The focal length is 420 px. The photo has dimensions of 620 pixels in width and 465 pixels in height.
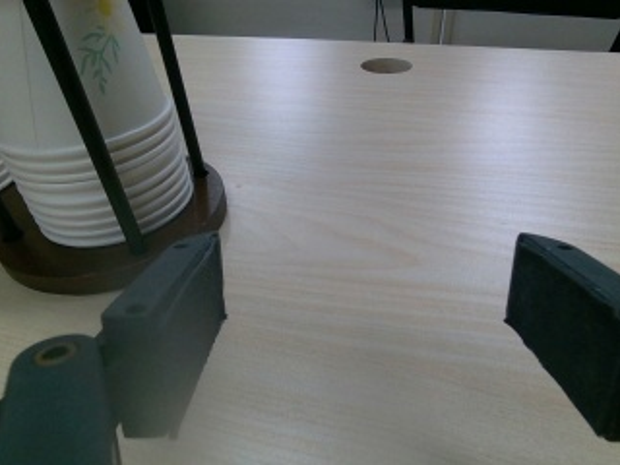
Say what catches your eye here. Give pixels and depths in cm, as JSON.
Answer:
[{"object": "round dark wooden holder", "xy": [101, 262], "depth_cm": 18.0}]

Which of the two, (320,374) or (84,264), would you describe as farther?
(84,264)

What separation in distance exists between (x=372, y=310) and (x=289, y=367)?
1.57 inches

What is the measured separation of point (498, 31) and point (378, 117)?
124.5 centimetres

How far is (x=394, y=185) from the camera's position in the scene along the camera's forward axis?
0.23m

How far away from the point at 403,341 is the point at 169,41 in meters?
0.16

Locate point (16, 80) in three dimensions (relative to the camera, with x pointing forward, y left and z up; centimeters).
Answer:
(14.7, 10.0, 5.2)

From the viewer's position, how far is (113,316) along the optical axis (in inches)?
2.71

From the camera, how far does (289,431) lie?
0.428ft

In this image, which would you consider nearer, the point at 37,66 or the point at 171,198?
the point at 37,66

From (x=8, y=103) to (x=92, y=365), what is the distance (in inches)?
5.25

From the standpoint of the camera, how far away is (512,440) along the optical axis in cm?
12.3

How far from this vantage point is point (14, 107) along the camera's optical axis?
0.499 ft

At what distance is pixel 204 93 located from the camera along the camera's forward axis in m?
0.36

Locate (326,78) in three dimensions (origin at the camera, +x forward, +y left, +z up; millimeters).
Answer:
(381, -15, 140)

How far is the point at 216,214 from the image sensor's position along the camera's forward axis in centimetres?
20.8

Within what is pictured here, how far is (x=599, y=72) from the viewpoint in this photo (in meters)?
0.36

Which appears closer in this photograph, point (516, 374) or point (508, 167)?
point (516, 374)
